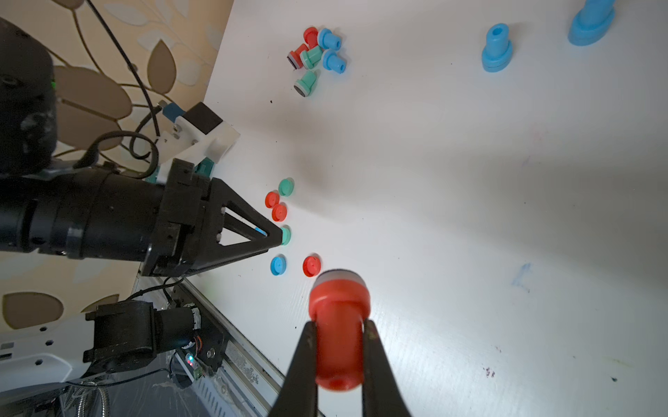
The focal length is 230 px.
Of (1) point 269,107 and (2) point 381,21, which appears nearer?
(2) point 381,21

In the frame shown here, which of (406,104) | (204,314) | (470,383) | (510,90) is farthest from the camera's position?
(204,314)

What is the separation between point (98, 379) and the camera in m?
0.32

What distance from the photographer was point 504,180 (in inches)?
8.85

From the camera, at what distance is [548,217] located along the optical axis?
0.20 metres

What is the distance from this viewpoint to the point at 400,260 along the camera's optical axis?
26.3 centimetres

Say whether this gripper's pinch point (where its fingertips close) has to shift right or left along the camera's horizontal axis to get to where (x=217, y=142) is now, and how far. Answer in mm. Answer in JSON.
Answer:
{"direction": "left", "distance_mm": 128}

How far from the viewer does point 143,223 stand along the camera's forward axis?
17.1 centimetres

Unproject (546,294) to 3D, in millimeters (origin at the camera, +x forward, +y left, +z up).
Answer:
(195, -173, -71)

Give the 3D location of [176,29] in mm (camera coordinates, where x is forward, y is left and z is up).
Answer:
(570, 400, 400)

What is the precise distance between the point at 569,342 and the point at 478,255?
0.275ft

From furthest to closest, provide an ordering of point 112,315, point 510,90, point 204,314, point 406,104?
point 204,314
point 112,315
point 406,104
point 510,90

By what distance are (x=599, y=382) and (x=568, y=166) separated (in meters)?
0.16

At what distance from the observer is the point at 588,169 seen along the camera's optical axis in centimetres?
19.5

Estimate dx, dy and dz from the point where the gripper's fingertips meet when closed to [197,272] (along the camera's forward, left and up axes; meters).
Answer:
(0.104, 0.122, -0.003)

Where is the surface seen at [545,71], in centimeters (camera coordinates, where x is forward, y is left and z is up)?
(22.3, -19.6, 11.9)

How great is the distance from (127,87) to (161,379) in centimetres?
56.8

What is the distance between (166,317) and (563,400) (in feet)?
1.68

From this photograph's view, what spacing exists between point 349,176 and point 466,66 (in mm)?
178

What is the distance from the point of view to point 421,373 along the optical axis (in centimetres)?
23.3

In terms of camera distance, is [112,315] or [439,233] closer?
[439,233]

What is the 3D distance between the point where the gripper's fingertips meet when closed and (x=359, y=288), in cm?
2.1

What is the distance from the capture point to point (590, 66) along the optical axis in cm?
20.6

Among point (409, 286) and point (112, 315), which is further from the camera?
point (112, 315)

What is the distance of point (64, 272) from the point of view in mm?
504

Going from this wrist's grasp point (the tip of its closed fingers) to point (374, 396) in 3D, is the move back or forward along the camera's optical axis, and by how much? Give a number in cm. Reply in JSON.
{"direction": "back", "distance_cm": 3.3}

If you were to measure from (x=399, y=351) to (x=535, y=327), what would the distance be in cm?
12.3
